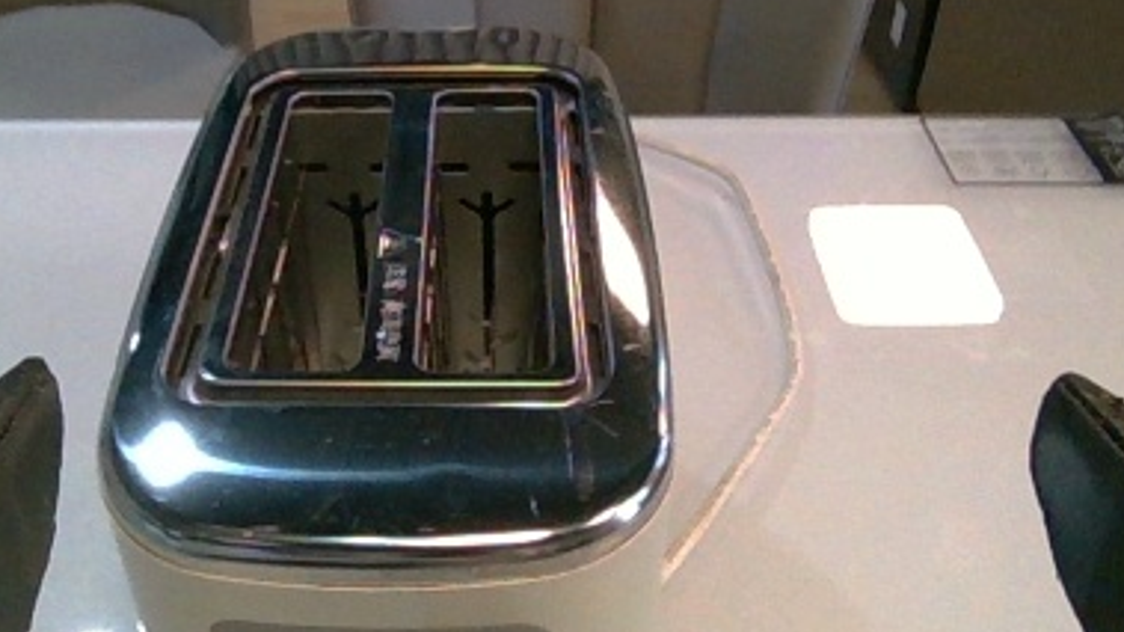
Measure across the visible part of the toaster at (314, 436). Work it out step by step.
Actual span ≈ 14.3 cm
Endpoints: (102, 436), (668, 436)
Span in the image = 668 − 102 = 566 px
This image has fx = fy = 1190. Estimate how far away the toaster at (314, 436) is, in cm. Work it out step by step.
Depth = focal length × actual span ÷ span in the image = 1190 × 14.3 ÷ 566 = 30.1 cm
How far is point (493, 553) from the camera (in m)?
0.27
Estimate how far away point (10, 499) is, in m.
0.09
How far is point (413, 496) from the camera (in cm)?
27.9
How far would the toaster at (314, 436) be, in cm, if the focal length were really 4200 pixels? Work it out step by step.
Depth = focal length × actual span ÷ span in the image = 4200 × 14.3 ÷ 566 = 106.1 cm
